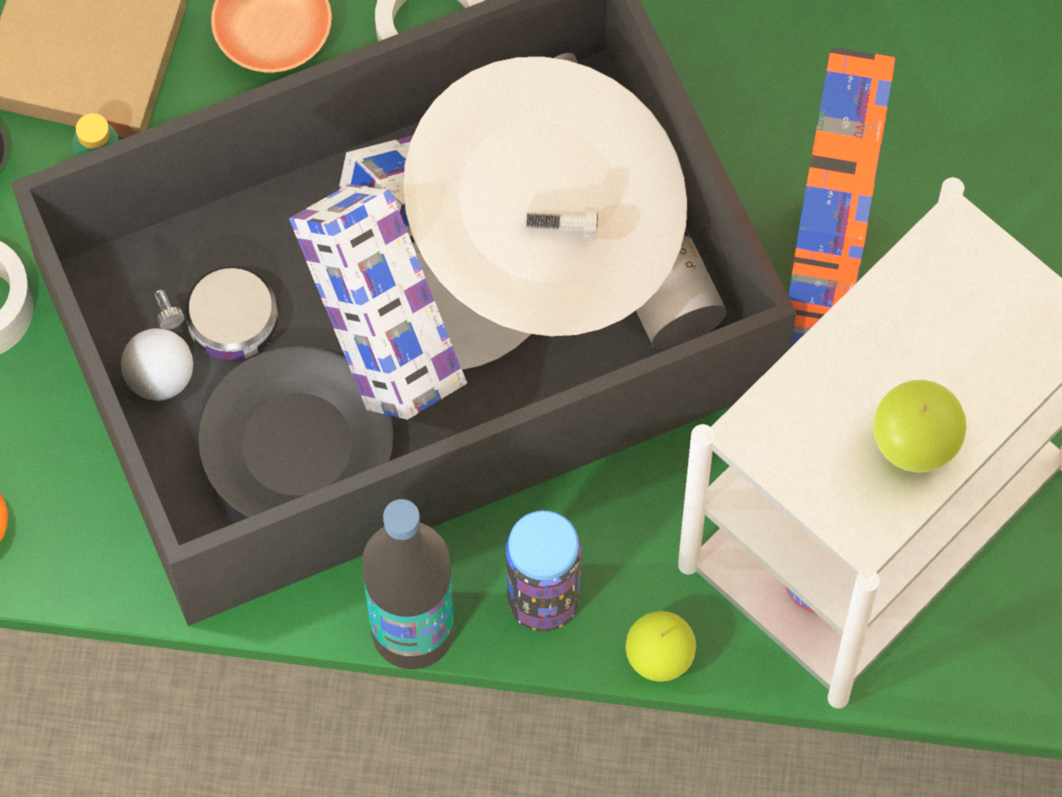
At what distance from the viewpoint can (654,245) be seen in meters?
3.364

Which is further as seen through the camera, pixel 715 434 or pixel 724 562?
pixel 724 562

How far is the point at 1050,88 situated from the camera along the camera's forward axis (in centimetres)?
354.7

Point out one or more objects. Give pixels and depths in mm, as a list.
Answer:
- jar (543,570): 3201 mm
- bolt (566,221): 3338 mm

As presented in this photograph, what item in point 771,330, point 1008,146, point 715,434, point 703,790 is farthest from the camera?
point 703,790

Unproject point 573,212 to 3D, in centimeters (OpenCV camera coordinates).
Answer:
(3.9, -17.0, 336.6)

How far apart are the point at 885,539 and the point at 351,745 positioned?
1256mm

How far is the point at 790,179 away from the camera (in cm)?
351.1

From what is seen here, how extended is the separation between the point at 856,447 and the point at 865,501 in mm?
48

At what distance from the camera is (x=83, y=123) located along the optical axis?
342.9 cm

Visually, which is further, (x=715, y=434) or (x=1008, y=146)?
(x=1008, y=146)

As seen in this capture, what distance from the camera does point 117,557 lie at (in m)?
3.369

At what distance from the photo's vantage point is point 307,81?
3362 mm

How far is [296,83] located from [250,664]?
1.020 m

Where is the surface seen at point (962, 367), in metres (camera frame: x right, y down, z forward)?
(0.363, -0.026, 3.085)

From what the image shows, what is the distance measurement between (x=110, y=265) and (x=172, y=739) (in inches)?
33.39

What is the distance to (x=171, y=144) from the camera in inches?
132.28

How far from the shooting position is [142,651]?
4.191 meters
